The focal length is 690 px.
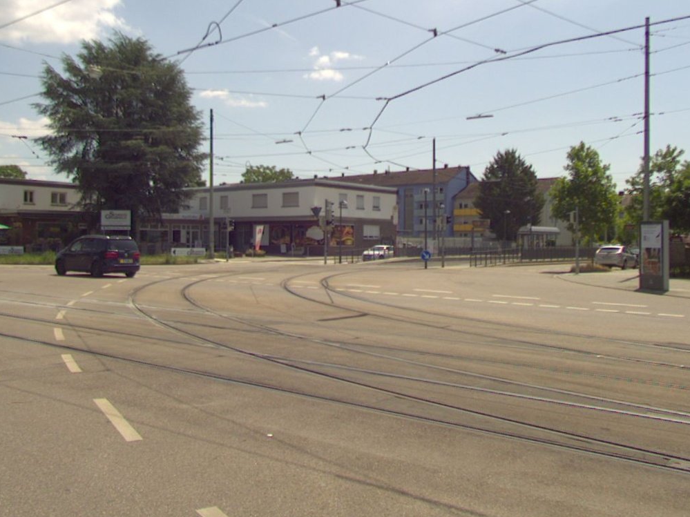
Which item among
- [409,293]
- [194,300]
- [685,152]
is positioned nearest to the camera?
[194,300]

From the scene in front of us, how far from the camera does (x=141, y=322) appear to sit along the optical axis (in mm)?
12391

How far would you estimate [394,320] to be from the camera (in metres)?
13.4

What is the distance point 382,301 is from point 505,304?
123 inches

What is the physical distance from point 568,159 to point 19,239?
4692cm

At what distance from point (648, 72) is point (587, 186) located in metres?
8.37

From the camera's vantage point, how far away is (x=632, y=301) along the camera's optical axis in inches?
784

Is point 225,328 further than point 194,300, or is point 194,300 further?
point 194,300

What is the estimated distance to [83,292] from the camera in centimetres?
1948

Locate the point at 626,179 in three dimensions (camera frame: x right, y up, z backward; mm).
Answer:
(21966, 6107, -55539)

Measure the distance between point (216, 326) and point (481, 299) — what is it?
937 cm

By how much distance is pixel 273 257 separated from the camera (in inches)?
2500

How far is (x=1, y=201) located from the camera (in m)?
61.7

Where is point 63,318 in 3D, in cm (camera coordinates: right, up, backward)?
(-542, -112, -1296)

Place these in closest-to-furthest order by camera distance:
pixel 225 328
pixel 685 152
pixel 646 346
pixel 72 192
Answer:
pixel 646 346 → pixel 225 328 → pixel 685 152 → pixel 72 192

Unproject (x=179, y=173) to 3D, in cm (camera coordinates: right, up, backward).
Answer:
(-1362, 677, -5542)

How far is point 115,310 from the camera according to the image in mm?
14479

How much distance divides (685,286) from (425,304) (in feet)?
42.2

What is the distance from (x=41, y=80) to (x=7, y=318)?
51053 mm

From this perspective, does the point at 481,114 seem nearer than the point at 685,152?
Yes

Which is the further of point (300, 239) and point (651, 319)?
point (300, 239)

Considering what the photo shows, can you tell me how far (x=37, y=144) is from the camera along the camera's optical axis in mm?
55818

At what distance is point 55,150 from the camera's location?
5464 cm
